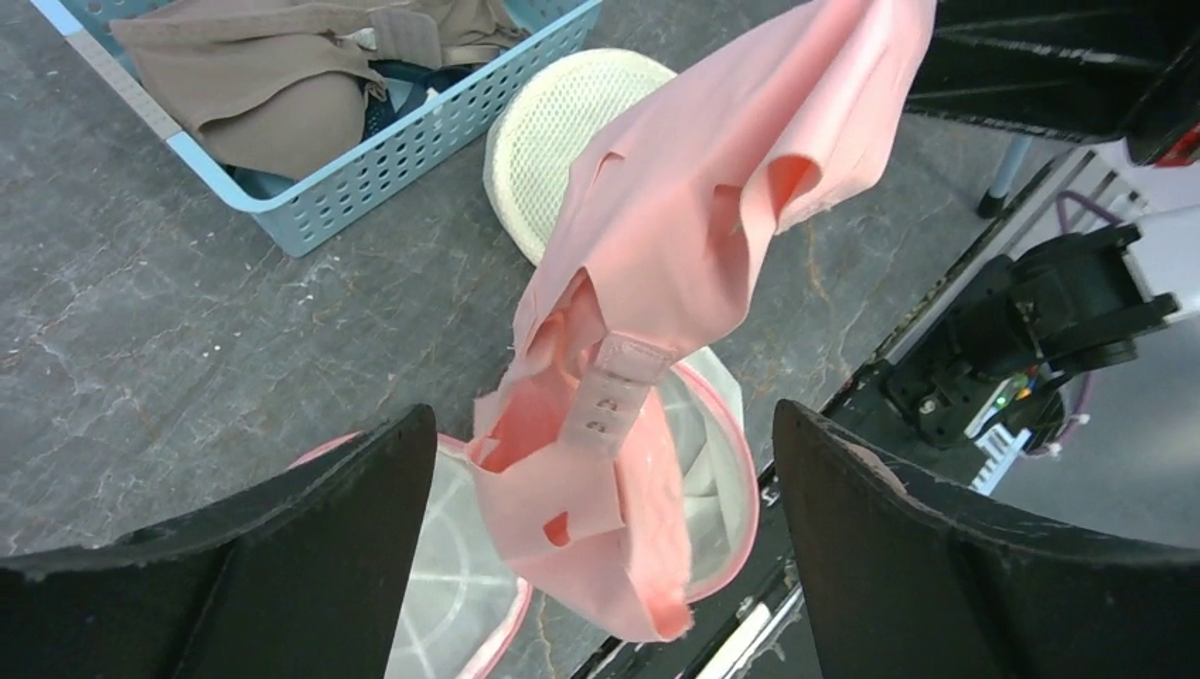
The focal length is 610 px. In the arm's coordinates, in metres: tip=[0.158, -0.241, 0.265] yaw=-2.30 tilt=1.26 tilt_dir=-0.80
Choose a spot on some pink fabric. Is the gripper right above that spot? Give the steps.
Pink fabric: pixel (756, 142)
Spot straight below the gripper: (584, 435)
Gap right in the picture: about 0.020 m
Gap up in the picture: about 0.045 m
Picture right, in the arm's axes = (cos(yaw), sin(yaw)) = (cos(-2.30), sin(-2.30)) = (-0.666, -0.746)
Picture up, in the arm's axes = (-sin(yaw), cos(yaw)) = (0.746, -0.666)
Move = gap right * picture right + gap up * picture up = 0.020 * (-0.666, -0.746) + 0.045 * (0.746, -0.666) = (0.020, -0.045) m
Target = tip + move = (0.158, -0.241) + (0.020, -0.045) = (0.178, -0.286) m
Distance to move = sqrt(0.020^2 + (-0.045)^2) = 0.049 m
Lined up (within 0.02 m)? 0.049 >= 0.02, so no
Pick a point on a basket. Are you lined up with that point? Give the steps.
Basket: pixel (319, 205)
Spot straight below the gripper: (584, 435)
Gap right in the picture: about -0.129 m
Gap up in the picture: about 0.169 m
Picture right, in the arm's axes = (cos(yaw), sin(yaw)) = (cos(-2.30), sin(-2.30)) = (-0.666, -0.746)
Picture up, in the arm's axes = (-sin(yaw), cos(yaw)) = (0.746, -0.666)
Move = gap right * picture right + gap up * picture up = -0.129 * (-0.666, -0.746) + 0.169 * (0.746, -0.666) = (0.212, -0.016) m
Target = tip + move = (0.158, -0.241) + (0.212, -0.016) = (0.370, -0.257) m
Distance to move = sqrt(0.212^2 + (-0.016)^2) = 0.213 m
Lined up (within 0.02 m)? 0.213 >= 0.02, so no
